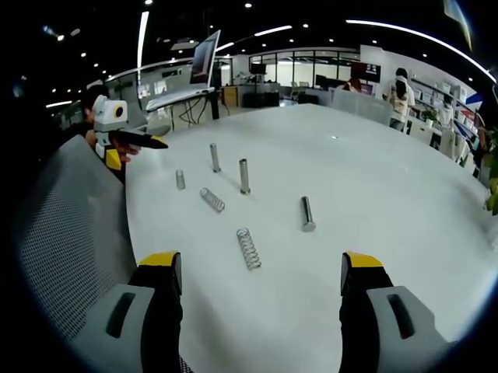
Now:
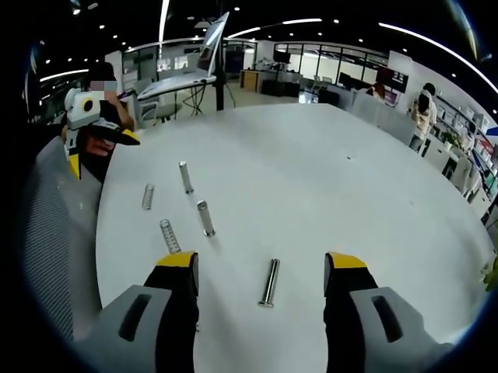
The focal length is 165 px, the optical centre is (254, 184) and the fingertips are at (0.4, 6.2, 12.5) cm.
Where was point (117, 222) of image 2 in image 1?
[153, 204]
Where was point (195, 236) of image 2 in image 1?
[233, 197]
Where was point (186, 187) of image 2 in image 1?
[214, 167]
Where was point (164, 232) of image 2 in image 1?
[206, 199]
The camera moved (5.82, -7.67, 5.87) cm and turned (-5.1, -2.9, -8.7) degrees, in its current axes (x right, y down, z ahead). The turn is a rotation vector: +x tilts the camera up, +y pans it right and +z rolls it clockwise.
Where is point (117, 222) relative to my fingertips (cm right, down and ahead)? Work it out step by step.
Same point in image 1: (153, 204)
Lens distortion: too large to triangulate
Depth ≈ 19.8 cm
Right of the camera ≈ -22.7 cm
Down from the camera ≈ 6.3 cm
From the fingertips = (right, down, depth) - fingertips = (-22.7, 6.3, 19.8) - (0.4, 6.2, 12.5) = (-23.1, 0.1, 7.3) cm
Between the fingers? no
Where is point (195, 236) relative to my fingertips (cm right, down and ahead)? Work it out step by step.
Same point in image 1: (233, 197)
Lens distortion: too large to triangulate
Depth ≈ 20.2 cm
Right of the camera ≈ -7.9 cm
Down from the camera ≈ 6.9 cm
From the fingertips = (right, down, depth) - fingertips = (-7.9, 6.9, 20.2) - (0.4, 6.2, 12.5) = (-8.3, 0.7, 7.7) cm
Between the fingers? no
